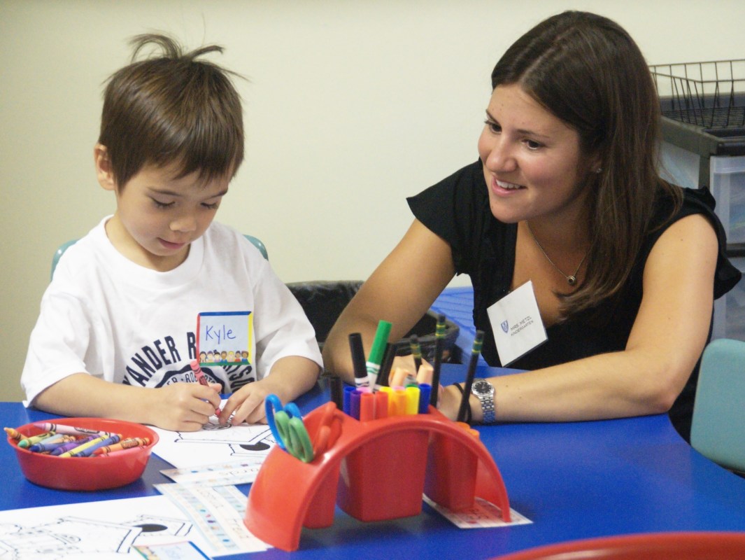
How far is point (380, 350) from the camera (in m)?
2.201
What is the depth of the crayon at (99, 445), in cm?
231.1
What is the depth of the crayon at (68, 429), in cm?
236.4
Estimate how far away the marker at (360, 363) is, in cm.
220.0
